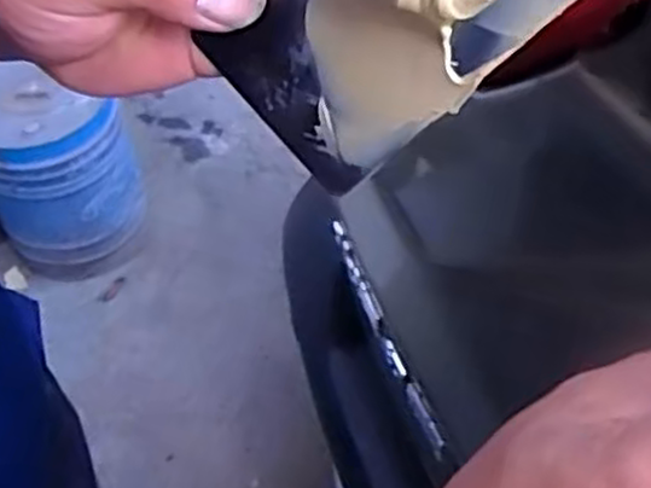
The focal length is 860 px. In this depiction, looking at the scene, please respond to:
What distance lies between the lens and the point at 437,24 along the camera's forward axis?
8.36 inches

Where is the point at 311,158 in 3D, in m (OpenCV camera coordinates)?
(-0.005, -0.027, 0.277)

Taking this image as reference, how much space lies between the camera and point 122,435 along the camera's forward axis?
1.397m

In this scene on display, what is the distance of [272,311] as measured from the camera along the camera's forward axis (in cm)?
151.2

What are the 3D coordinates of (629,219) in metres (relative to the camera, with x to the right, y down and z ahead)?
(0.106, -0.009, 0.305)

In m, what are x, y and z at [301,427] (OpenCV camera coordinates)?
(-0.039, 0.292, 1.377)

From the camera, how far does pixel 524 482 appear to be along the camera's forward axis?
8.13 inches

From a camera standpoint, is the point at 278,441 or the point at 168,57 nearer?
the point at 168,57

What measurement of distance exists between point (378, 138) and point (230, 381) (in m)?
1.229

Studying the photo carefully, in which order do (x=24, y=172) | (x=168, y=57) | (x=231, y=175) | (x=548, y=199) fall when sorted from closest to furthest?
1. (x=168, y=57)
2. (x=548, y=199)
3. (x=24, y=172)
4. (x=231, y=175)

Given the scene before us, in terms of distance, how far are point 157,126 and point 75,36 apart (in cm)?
160.3

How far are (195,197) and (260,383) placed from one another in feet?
1.593

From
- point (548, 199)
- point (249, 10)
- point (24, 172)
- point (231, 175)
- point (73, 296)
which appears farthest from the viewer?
point (231, 175)

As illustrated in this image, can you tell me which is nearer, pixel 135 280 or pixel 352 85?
pixel 352 85

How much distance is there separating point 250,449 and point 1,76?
0.732 m

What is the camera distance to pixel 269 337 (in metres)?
1.479

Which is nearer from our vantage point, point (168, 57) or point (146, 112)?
point (168, 57)

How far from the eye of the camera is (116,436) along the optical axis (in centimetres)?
139.6

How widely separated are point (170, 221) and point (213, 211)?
0.090 metres

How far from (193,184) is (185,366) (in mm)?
446

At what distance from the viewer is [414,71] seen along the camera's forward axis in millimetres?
233

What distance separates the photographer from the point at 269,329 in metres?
1.489

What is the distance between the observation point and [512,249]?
406mm
